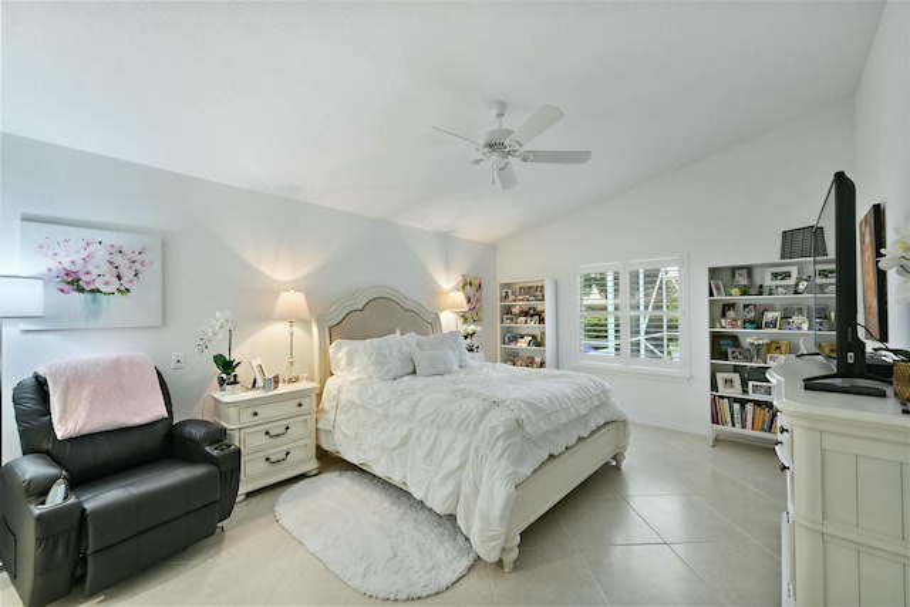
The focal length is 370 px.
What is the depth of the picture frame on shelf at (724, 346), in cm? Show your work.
Endpoints: (710, 345), (739, 345)
True span ≈ 32.4 cm
Span in pixels = 739 - 710 = 29 px
Depth = focal length * true span / span in pixels = 370 * 32.4 / 29 = 413.4 cm
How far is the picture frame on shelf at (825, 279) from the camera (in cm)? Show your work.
Endpoints: (825, 262), (827, 294)
True span ≈ 28.5 cm
Span in pixels = sqrt((827 - 825)^2 + (294 - 262)^2) = 32 px
Depth = focal length * true span / span in pixels = 370 * 28.5 / 32 = 329.5 cm
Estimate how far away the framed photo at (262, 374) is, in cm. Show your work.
Endpoints: (259, 358), (263, 387)
True span ≈ 25.0 cm
Span in pixels = sqrt((263 - 259)^2 + (387 - 358)^2) = 29 px
Depth = focal length * true span / span in pixels = 370 * 25.0 / 29 = 319.0 cm
